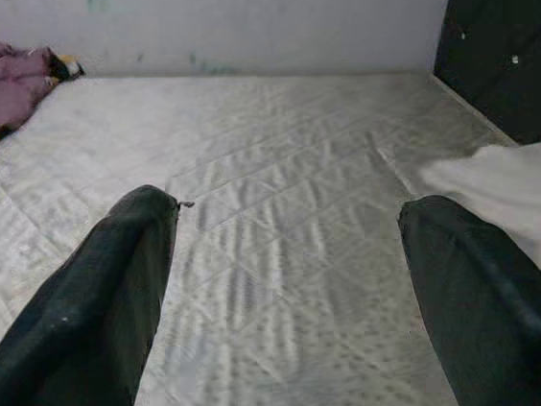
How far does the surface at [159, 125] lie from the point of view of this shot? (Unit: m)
1.022 m
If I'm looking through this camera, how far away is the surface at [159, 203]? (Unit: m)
0.089 m
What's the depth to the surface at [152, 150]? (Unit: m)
0.908 m
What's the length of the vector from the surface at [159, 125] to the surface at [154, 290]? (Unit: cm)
100.3 cm
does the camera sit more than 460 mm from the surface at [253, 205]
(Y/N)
Y
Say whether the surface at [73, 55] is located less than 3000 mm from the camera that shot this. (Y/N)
Y
